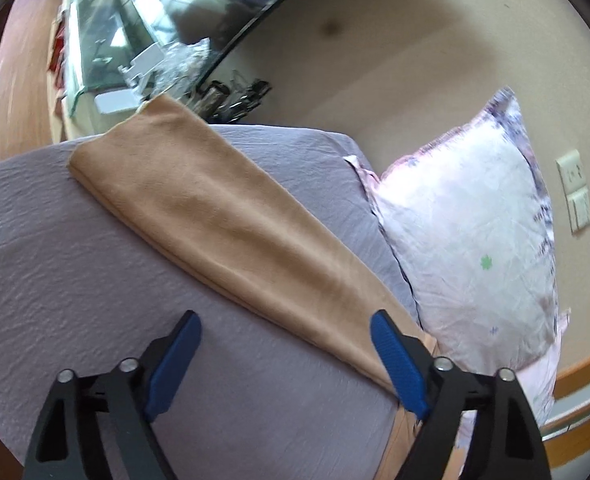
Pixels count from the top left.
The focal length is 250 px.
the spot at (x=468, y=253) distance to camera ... 29.5 cm.
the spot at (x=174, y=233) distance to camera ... 11.0 cm.
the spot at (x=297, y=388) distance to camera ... 13.4 cm.
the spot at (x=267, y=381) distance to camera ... 12.2 cm.
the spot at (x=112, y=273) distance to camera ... 8.5 cm.
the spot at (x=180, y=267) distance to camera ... 11.2 cm.
